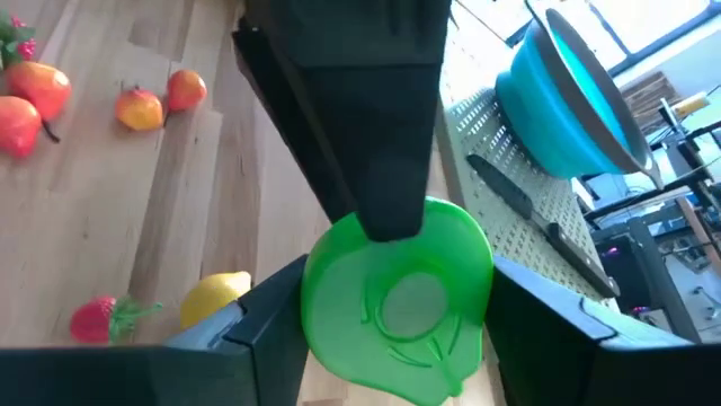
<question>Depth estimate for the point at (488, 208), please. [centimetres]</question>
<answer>28.2 cm</answer>
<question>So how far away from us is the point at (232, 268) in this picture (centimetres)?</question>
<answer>28.9 cm</answer>
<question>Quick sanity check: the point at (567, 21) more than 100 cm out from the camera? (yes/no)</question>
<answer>No</answer>
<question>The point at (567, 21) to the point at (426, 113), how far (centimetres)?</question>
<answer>43.3 cm</answer>
